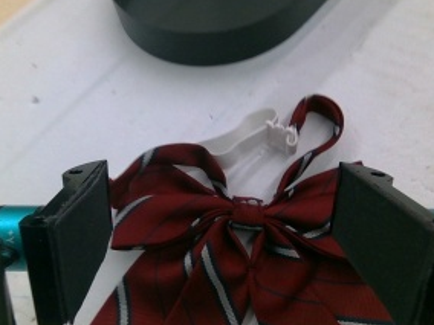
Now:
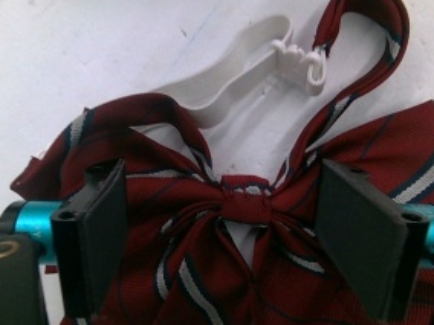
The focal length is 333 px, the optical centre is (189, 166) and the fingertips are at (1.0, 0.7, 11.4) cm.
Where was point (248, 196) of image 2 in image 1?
[249, 205]
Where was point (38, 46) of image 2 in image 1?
[114, 117]
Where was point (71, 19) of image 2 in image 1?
[138, 103]
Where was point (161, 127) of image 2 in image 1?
[193, 169]
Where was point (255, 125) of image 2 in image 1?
[254, 173]
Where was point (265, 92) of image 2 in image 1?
[261, 153]
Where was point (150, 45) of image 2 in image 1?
[189, 121]
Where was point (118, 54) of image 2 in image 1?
[167, 126]
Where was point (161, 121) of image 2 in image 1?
[195, 163]
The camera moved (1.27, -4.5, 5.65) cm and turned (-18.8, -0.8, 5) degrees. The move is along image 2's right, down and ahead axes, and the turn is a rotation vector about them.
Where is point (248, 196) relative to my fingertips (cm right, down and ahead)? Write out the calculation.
In image 1: (249, 205)
Lens distortion: small
With the camera's turn undone = (249, 205) rotated by (18.8, 0.8, -5) degrees = (253, 89)
Parallax in y = 89 − 196 = -107 px
Pixels from centre = 89 − 166 = -77 px
Depth = (focal length × move down − pixels from centre × move ahead) ÷ parallax = (333 × (-4.5) − (-77) × 5.65) ÷ (-107) = (-1498.5 − (-435.05)) ÷ (-107) = -1063.45 ÷ (-107) = 9.9 cm
Right of the camera = (x − centre x) × depth ÷ focal length = (248 − 189) × 9.9 ÷ 333 = 1.8 cm
Down from the camera = (y − centre y) × depth ÷ focal length = (196 − 166) × 9.9 ÷ 333 = 0.9 cm
From the fingertips = (right, down, depth) − fingertips = (1.8, 0.9, 9.9) − (1.0, 0.7, 11.4) = (0.8, 0.2, -1.5) cm
Would the fingertips close on that exact spot? yes
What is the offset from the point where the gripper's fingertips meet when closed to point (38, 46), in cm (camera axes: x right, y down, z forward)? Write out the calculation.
In image 1: (114, 117)
Lens distortion: small
With the camera's turn undone = (114, 117) rotated by (18.8, 0.8, -5) degrees = (102, 3)
Parallax in x = 102 − 38 = 64 px
Pixels from centre = 102 − 189 = -87 px
Depth = (focal length × move right − pixels from centre × move ahead) ÷ parallax = (333 × 1.27 − (-87) × 5.65) ÷ 64 = (422.91 − (-491.55)) ÷ 64 = 914.46 ÷ 64 = 14.3 cm
Right of the camera = (x − centre x) × depth ÷ focal length = (38 − 189) × 14.3 ÷ 333 = -6.5 cm
Down from the camera = (y − centre y) × depth ÷ focal length = (46 − 166) × 14.3 ÷ 333 = -5.2 cm
From the fingertips = (right, down, depth) − fingertips = (-6.5, -5.2, 14.3) − (1.0, 0.7, 11.4) = (-7.5, -5.9, 2.9) cm
Would the fingertips close on that exact spot? no
